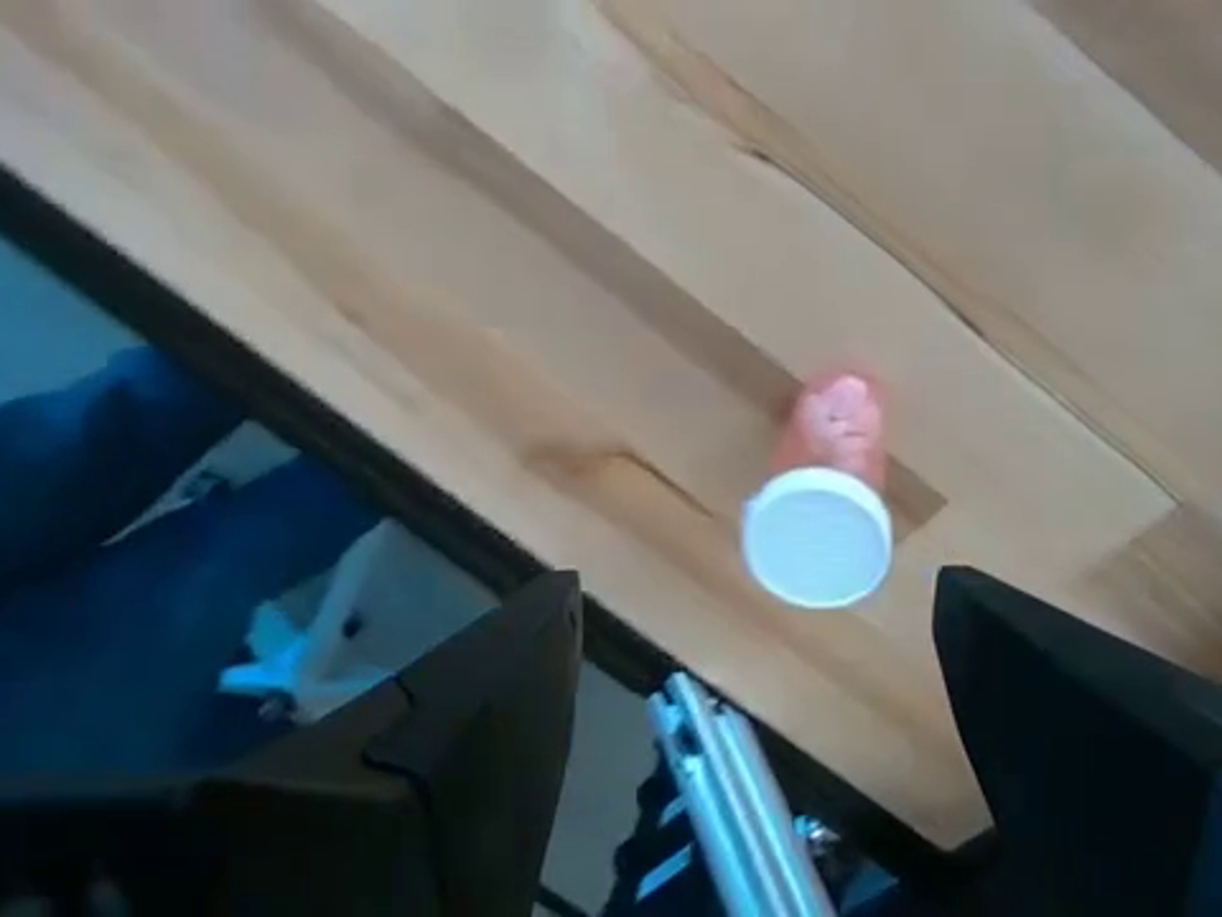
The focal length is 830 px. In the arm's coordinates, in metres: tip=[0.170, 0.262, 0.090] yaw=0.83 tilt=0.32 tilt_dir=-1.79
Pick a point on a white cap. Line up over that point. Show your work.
White cap: at (815, 536)
Going straight down, the gripper lands at: (858, 336)
Offset right in the image ≈ 0.001 m
Offset up in the image ≈ -0.016 m
Image right, in the arm's axes = (cos(yaw), sin(yaw)) = (cos(0.83), sin(0.83)) = (0.675, 0.738)
Image up, in the arm's axes = (-sin(yaw), cos(yaw)) = (-0.738, 0.675)
Move = offset right · image right + offset up · image up = 0.001 · (0.675, 0.738) + (-0.016) · (-0.738, 0.675) = (0.012, -0.010) m
Goal = tip + move = (0.170, 0.262) + (0.012, -0.010) = (0.182, 0.252) m
Length of the move = √(0.012² + (-0.010)²) = 0.016 m
Lined up already (within 0.02 m)? 0.016 < 0.02, so yes
